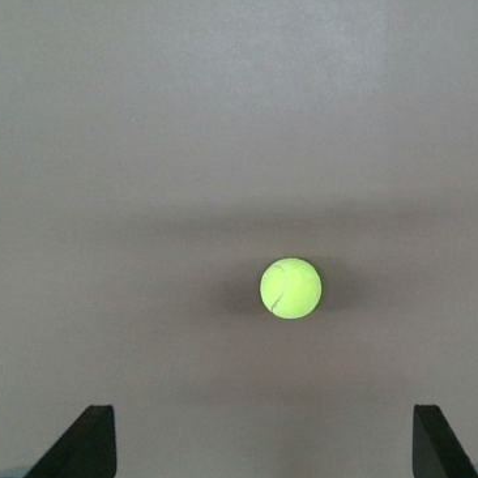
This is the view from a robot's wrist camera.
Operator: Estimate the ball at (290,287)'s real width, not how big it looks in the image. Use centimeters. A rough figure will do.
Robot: Roughly 6 cm
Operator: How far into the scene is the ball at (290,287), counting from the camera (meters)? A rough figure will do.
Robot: Roughly 0.51 m
